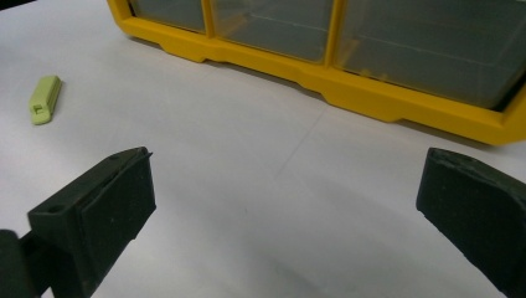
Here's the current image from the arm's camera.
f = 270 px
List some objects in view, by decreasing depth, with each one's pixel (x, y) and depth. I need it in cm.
- green plastic clip: [42, 102]; 22.0 cm
- yellow storage bin: [449, 66]; 17.3 cm

